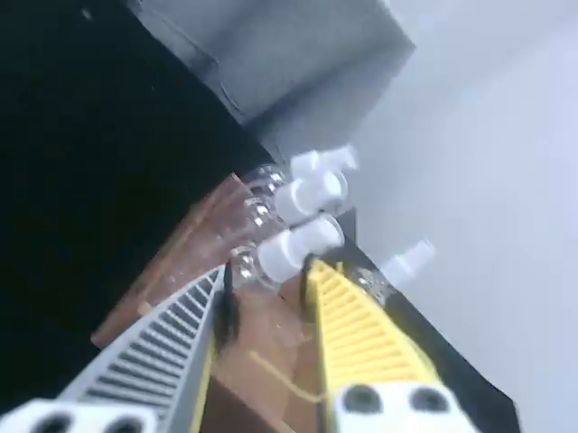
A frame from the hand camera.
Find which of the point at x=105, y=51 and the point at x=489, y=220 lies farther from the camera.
the point at x=489, y=220
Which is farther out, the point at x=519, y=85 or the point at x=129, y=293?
the point at x=519, y=85
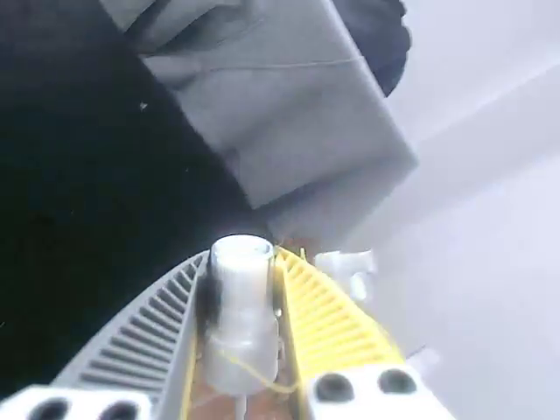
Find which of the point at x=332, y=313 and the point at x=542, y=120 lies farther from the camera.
the point at x=542, y=120
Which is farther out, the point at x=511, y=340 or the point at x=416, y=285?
the point at x=416, y=285
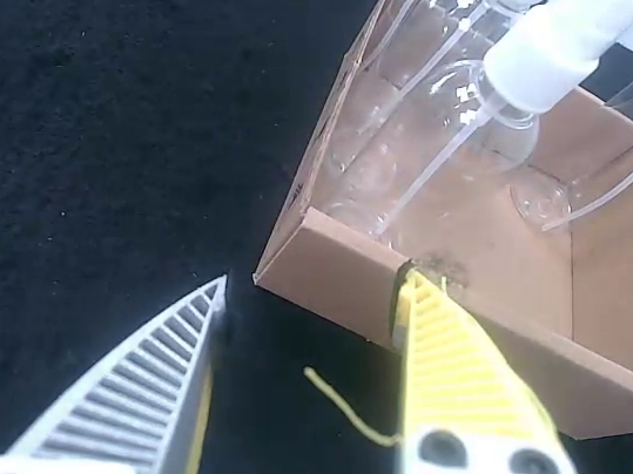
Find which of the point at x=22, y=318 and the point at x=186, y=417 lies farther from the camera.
the point at x=22, y=318
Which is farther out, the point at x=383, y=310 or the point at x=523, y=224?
the point at x=523, y=224
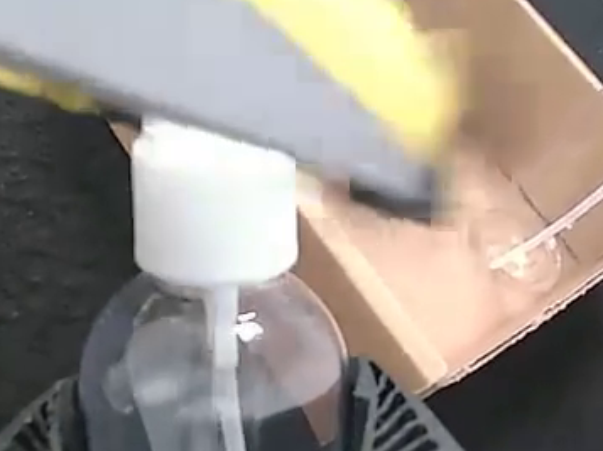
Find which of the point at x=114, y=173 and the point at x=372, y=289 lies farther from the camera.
the point at x=114, y=173
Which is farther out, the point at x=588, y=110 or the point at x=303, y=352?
the point at x=588, y=110
